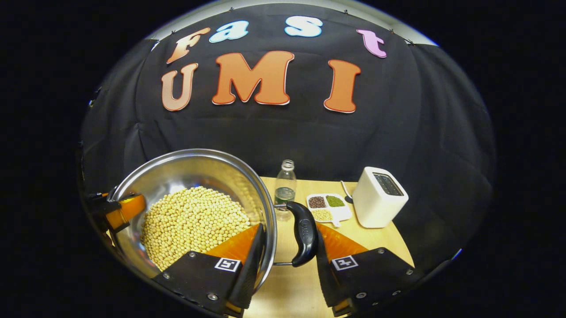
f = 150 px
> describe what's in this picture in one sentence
A fisheye view of two gripper fingers near a black-handled metal pot of pale yellow beans on a light wooden table, with a glass bottle, a white divided tray and a white box-like item nearby, and colorful letters on a black cloth behind.
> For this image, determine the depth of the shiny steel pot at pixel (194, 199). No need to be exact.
188 mm
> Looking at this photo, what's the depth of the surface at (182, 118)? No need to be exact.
566 mm
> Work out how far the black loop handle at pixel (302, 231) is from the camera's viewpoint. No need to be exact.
109 mm
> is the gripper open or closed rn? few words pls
Open, fingers apart
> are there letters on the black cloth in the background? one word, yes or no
Yes
